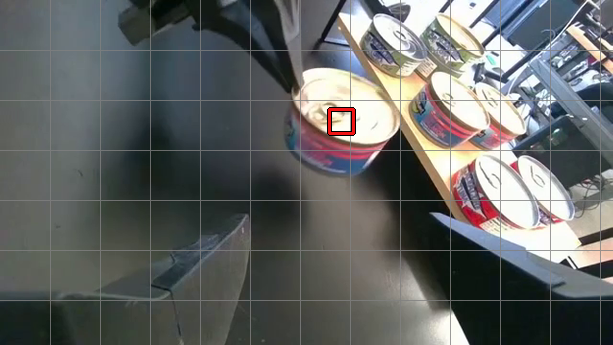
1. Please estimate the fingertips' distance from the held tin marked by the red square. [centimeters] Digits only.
12.9
